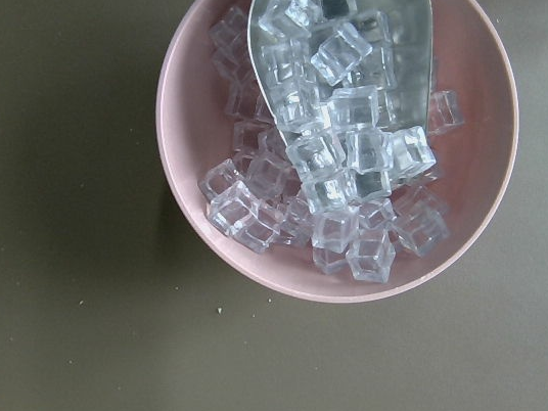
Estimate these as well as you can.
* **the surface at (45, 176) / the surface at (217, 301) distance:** 15.3 cm
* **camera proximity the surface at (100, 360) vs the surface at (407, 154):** the surface at (407, 154)
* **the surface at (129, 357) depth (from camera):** 34.2 cm
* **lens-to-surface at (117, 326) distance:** 34.1 cm
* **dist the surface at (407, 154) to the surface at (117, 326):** 23.4 cm
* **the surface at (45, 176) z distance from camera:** 33.6 cm
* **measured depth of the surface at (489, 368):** 36.9 cm
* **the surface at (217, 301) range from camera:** 34.9 cm
